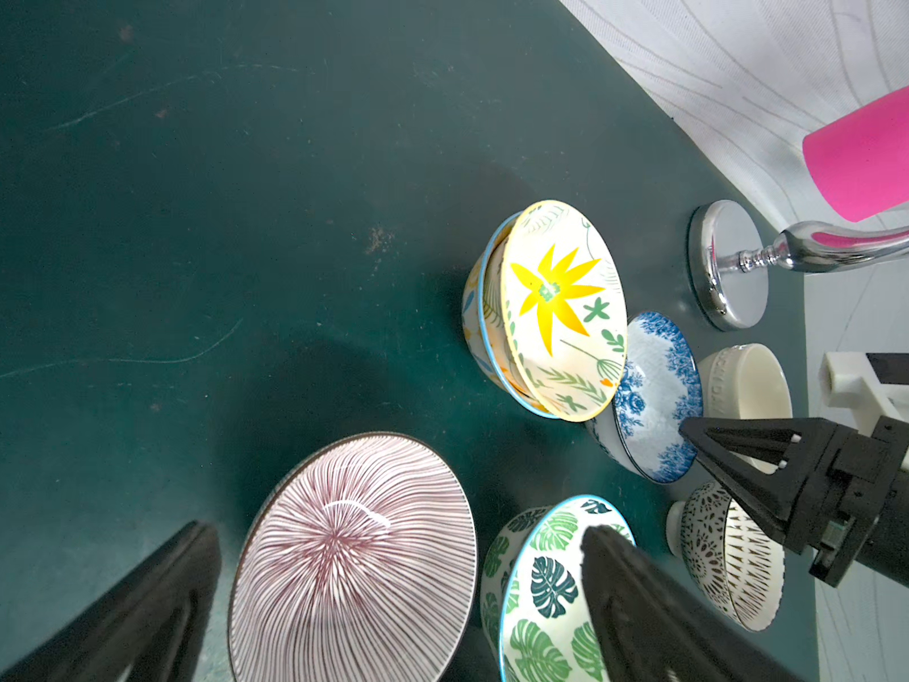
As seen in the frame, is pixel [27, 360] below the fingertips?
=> No.
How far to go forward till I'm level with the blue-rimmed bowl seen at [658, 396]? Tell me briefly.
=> Roughly 7.1 inches.
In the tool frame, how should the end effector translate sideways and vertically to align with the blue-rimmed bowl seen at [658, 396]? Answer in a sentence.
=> Move the gripper 7.9 inches to the right and 3.5 inches down.
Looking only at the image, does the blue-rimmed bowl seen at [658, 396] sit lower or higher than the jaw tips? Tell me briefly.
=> The blue-rimmed bowl seen at [658, 396] is higher in the image.
